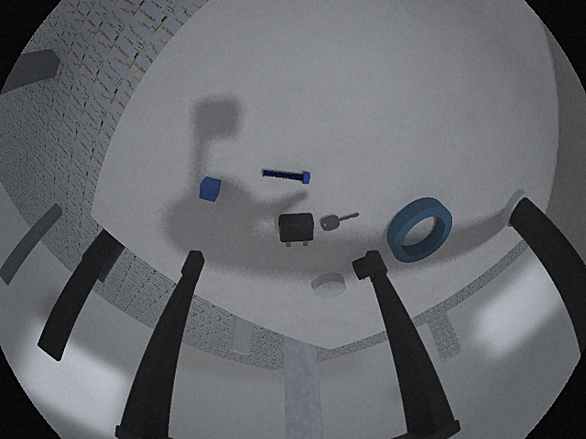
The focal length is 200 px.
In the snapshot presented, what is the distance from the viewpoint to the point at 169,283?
187.0cm

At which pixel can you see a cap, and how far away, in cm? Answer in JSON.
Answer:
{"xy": [330, 285], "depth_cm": 30.4}

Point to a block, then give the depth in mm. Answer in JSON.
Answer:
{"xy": [210, 188], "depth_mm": 194}

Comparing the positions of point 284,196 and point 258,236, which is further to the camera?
point 258,236

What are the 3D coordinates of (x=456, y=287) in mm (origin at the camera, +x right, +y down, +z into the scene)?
(466, 195, 408)

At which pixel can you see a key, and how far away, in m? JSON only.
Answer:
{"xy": [334, 220], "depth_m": 0.244}

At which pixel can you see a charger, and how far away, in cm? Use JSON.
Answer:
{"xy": [296, 228], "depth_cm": 22.3}

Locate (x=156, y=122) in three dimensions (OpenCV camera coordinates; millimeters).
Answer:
(-148, -105, 160)

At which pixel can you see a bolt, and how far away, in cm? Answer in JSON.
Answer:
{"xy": [288, 175], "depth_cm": 20.0}

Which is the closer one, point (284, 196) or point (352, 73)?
point (352, 73)

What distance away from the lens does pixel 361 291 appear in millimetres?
354

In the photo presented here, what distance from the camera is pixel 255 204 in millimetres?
230

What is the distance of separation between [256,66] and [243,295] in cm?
35.7

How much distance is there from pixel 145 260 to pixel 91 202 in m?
1.903

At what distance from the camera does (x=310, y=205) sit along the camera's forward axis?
0.233 meters

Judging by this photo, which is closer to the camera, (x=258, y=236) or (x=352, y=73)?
(x=352, y=73)

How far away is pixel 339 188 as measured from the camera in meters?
0.221

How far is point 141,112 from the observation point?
0.493 ft

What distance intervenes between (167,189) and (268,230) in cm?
14.2

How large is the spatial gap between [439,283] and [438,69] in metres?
0.445

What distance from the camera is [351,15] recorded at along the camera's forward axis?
10.6 centimetres

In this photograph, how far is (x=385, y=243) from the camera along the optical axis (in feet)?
0.910
